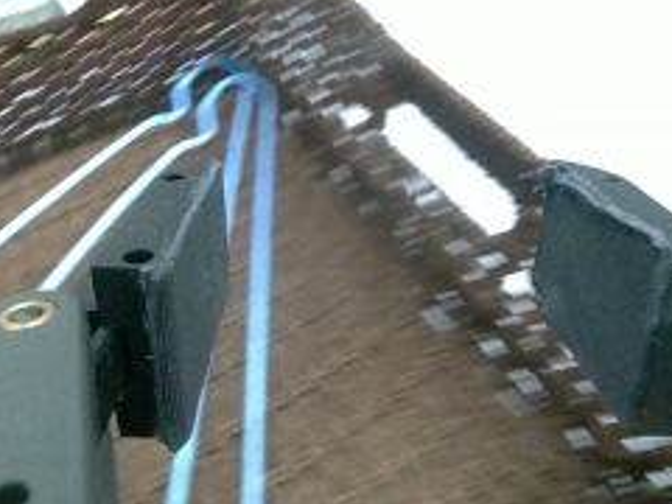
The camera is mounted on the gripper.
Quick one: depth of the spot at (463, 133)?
9.6 in.
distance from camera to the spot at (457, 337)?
11.6 in.
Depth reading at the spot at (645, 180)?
14.8 in.
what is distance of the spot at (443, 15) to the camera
18.4 in.
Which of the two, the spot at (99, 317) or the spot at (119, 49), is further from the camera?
The spot at (119, 49).
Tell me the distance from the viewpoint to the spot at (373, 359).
11.2 in.
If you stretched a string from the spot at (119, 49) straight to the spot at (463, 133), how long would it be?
8.3 in.
